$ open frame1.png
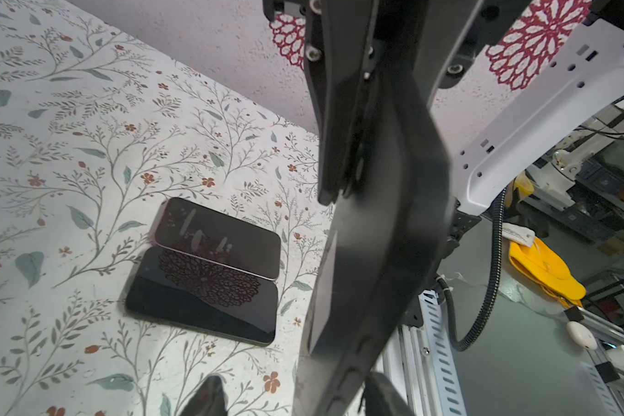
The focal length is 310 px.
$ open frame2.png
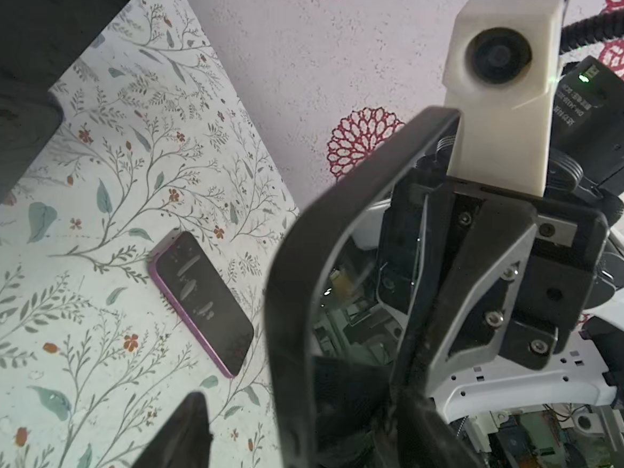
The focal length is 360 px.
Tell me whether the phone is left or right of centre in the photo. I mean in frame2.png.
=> left
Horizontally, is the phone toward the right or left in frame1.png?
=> left
